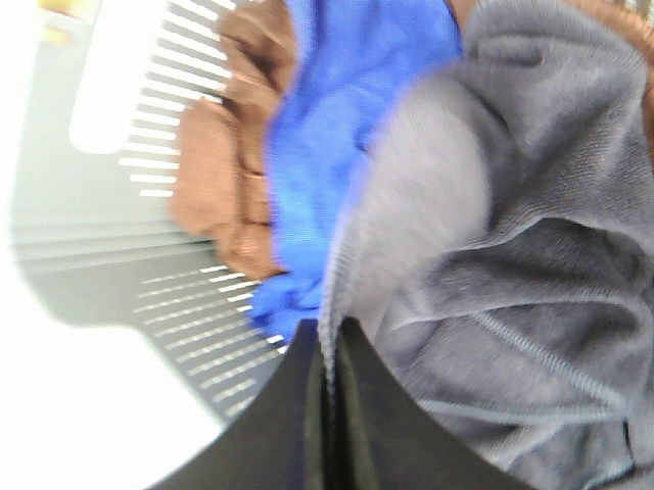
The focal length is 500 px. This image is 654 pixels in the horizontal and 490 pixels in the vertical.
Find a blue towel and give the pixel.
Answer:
(347,123)

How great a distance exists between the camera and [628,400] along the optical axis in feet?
0.692

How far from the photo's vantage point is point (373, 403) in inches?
3.18

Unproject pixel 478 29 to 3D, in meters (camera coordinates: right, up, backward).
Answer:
(0.072, 0.091, -0.238)

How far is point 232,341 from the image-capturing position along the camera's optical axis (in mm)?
308

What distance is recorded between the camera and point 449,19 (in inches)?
10.43

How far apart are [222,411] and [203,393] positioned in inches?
0.55

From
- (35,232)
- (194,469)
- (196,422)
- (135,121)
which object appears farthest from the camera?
(135,121)

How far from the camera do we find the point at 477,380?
0.243 meters

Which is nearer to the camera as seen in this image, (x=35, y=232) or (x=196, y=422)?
(x=196, y=422)

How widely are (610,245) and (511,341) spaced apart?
0.062 m

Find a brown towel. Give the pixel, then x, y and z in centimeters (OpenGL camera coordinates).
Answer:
(220, 174), at (-7.0, 3.3, -33.6)

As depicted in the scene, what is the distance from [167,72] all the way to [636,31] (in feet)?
0.822

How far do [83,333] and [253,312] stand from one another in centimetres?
10.5

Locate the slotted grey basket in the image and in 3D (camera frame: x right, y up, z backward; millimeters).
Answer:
(113, 235), at (-136, -8, -328)

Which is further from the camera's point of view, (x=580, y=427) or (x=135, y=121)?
(x=135, y=121)

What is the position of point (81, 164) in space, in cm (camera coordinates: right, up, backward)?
(-14.6, 3.5, -30.5)

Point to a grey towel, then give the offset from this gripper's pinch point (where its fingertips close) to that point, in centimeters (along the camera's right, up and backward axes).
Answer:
(531, 235), offset (9.3, 2.6, -10.8)

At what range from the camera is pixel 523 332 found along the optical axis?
0.785 feet

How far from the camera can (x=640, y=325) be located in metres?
0.207

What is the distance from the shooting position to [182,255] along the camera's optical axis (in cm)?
35.9
